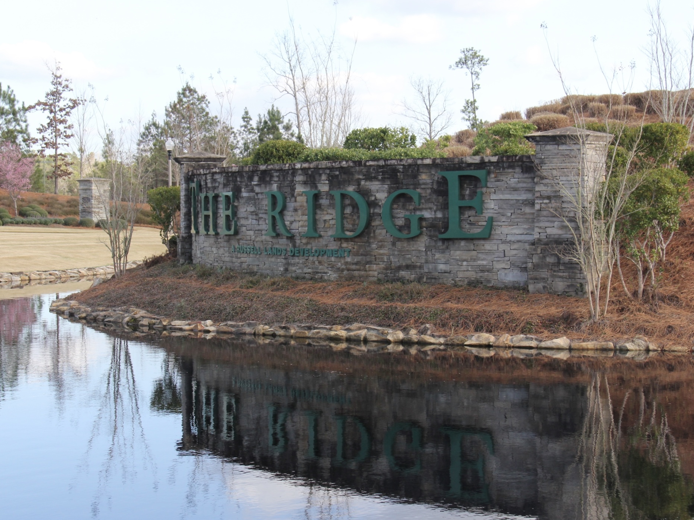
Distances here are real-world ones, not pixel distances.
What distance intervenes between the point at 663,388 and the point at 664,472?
318 cm

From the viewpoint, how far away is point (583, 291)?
13801 millimetres

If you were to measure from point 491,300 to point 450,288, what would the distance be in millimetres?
971

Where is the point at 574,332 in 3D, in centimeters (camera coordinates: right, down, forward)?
(387, 123, 1265)

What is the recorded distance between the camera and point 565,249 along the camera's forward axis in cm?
1390

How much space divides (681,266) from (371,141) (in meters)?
8.01

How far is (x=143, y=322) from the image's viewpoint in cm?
1557

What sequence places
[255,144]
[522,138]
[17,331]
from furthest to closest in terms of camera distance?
[255,144] → [522,138] → [17,331]

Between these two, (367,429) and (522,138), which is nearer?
(367,429)

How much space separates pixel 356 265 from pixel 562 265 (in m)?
4.26

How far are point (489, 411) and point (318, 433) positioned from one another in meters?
2.09

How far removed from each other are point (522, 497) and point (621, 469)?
46.2 inches

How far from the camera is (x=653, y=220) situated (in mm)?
13669

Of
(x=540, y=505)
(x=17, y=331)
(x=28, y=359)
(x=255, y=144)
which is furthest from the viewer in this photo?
(x=255, y=144)

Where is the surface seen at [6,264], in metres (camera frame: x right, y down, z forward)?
(-13.20, 0.17, 28.05)

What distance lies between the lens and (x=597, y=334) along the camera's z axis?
12488 millimetres

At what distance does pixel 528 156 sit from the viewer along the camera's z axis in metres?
14.2

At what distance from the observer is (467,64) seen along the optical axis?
32.4 metres

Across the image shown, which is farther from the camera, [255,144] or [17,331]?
[255,144]

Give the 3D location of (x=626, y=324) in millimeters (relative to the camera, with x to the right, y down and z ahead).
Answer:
(4744, 1102, 12690)

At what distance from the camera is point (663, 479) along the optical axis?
633 centimetres

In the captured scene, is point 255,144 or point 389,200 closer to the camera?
point 389,200

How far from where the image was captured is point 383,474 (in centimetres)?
653
